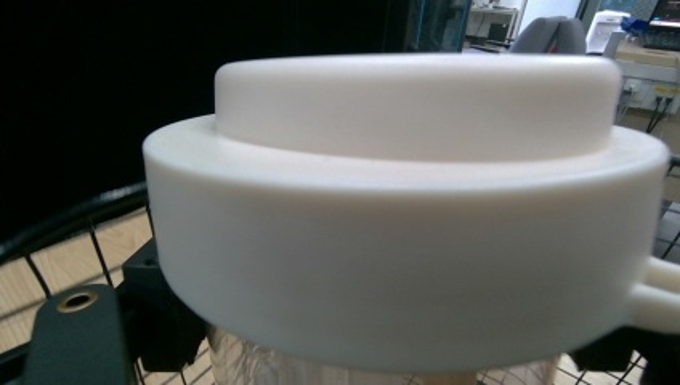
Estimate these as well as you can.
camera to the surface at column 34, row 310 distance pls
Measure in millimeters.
248 millimeters, roughly.
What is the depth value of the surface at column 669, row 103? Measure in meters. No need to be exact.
Around 1.03 meters.
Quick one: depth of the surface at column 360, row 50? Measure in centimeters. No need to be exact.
Roughly 118 centimeters.
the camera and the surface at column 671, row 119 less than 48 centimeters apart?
No
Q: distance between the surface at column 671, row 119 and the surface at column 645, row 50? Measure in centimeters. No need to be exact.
The distance is about 25 centimeters.
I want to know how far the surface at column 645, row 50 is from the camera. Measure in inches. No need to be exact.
Around 44 inches.
